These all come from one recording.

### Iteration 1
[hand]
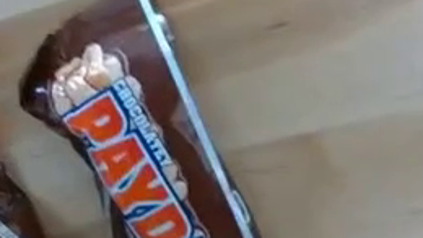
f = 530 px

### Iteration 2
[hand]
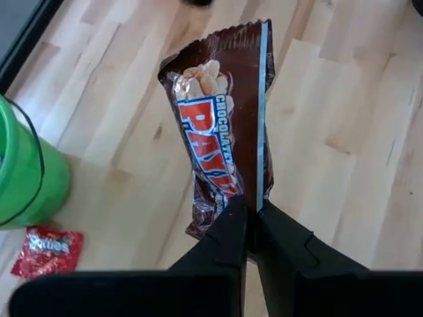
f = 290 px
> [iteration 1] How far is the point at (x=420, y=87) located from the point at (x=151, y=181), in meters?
0.067
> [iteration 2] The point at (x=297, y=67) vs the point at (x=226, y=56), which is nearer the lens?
point at (x=226, y=56)
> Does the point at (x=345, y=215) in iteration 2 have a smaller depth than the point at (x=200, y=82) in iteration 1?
no
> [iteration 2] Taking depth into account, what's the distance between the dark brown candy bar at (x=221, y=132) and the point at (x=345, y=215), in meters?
0.288
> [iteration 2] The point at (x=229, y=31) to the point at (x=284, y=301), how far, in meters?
0.078
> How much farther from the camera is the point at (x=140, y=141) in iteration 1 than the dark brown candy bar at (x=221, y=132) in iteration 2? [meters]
0.020
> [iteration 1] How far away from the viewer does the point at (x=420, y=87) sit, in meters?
0.132
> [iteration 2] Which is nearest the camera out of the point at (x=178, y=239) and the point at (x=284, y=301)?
point at (x=284, y=301)
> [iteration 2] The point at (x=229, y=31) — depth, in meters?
0.089
